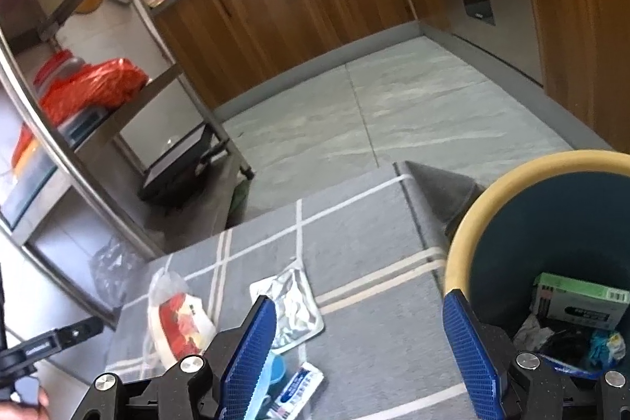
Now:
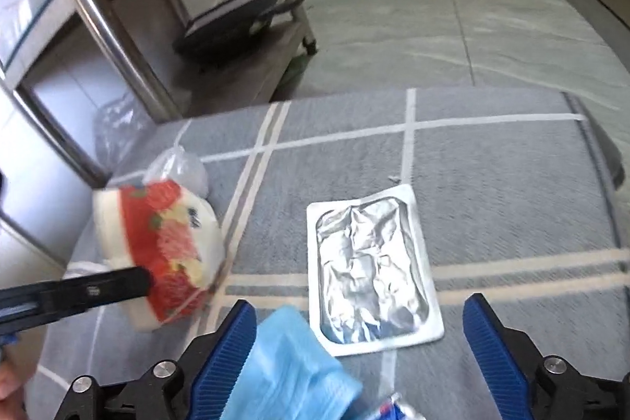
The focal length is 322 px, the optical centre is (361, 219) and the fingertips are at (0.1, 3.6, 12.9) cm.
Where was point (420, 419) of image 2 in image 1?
[317, 370]
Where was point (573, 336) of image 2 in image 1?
[399, 308]
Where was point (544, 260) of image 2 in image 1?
[375, 274]
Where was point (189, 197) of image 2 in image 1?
[189, 299]
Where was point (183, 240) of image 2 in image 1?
[189, 323]
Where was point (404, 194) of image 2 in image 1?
[297, 265]
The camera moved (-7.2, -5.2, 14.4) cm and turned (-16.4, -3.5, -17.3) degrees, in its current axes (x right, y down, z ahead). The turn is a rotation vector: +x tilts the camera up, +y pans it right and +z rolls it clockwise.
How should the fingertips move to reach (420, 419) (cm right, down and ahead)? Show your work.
In image 1: (317, 370)
Lens distortion: noticeable, but triangulation still works here
Without the rotation = (317, 370) rotated by (16.4, 3.5, 17.3) degrees = (313, 254)
Shift in y = 254 − 419 = -165 px
Pixels from centre = 254 − 219 = 35 px
Depth = (focal length × move down − pixels from centre × move ahead) ÷ shift = (322 × (-5.2) − 35 × 14.4) ÷ (-165) = (-1674.4 − 504) ÷ (-165) = -2178.4 ÷ (-165) = 13.2 cm
Right of the camera ≈ 2.8 cm
Down from the camera ≈ 9.7 cm
Offset = (right, down, depth) − fingertips = (2.8, 9.7, 13.2) − (0.1, 3.6, 12.9) = (2.7, 6.1, 0.3) cm
Would closing now pinch that exact spot? no
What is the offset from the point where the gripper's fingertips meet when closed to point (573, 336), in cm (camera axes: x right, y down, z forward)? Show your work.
In image 1: (399, 308)
Lens distortion: too large to triangulate
Estimated depth ≈ 12.9 cm
Right of the camera ≈ 10.7 cm
Down from the camera ≈ 6.0 cm
Offset = (right, down, depth) − fingertips = (10.7, 6.0, 12.9) − (0.1, 3.6, 12.9) = (10.6, 2.4, 0.0) cm
Would closing now pinch that exact spot? no
